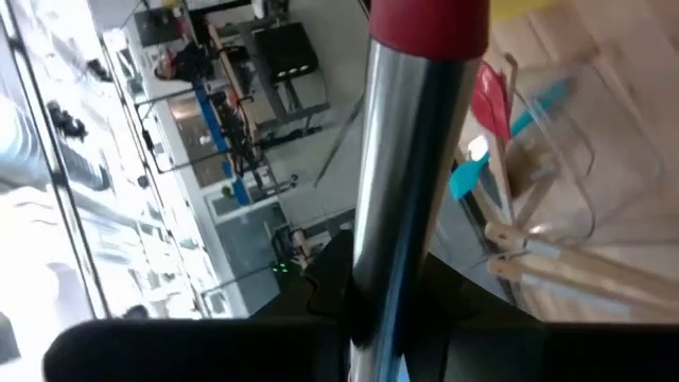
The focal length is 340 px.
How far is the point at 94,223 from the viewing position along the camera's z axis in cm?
290.9

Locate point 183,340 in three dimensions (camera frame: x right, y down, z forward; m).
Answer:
(-0.016, 0.015, 0.034)

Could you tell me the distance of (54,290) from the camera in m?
2.169

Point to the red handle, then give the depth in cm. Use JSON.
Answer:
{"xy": [430, 22], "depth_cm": 4.5}

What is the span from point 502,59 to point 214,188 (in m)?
3.595

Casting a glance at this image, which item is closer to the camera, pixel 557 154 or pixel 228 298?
pixel 557 154

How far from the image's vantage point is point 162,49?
11.639ft

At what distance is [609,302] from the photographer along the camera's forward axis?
29.9 cm

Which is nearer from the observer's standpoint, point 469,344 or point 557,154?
point 469,344

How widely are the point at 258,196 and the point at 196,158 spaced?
2.458ft

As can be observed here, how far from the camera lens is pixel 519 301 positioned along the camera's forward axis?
21.77 inches

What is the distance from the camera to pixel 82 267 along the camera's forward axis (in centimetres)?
232.0

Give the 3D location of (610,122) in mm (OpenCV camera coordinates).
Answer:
(263, -70, 332)

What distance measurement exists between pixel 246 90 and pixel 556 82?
3266mm

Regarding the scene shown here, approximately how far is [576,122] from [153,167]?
12.719 feet

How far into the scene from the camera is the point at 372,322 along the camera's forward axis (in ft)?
0.237

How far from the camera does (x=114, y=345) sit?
0.035 m
